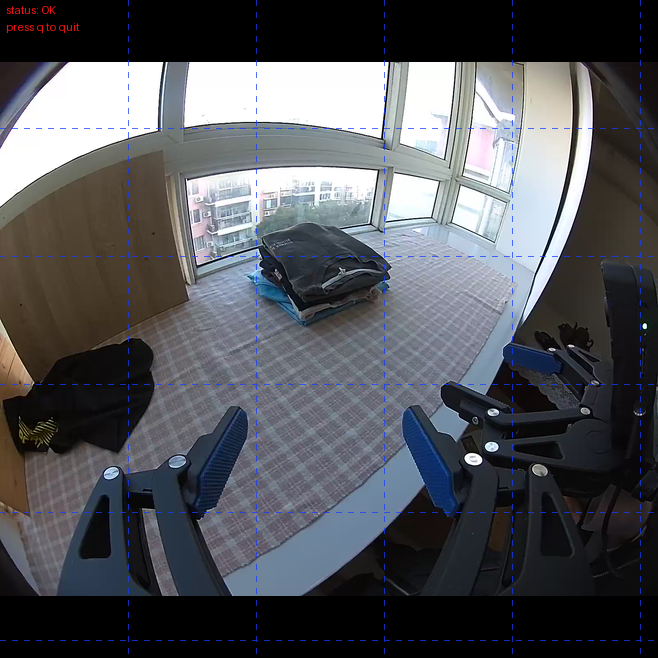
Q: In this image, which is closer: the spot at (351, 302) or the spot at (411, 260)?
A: the spot at (351, 302)
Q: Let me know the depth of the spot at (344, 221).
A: 101.6 centimetres
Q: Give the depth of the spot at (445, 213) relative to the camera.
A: 145.3 centimetres
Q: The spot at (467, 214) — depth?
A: 137.4 centimetres
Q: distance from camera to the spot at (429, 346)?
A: 54.1 centimetres
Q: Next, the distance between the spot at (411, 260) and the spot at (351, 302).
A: 44.0 centimetres
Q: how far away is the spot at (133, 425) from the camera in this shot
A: 32.8 centimetres
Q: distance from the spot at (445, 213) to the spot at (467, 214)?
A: 16.1 centimetres
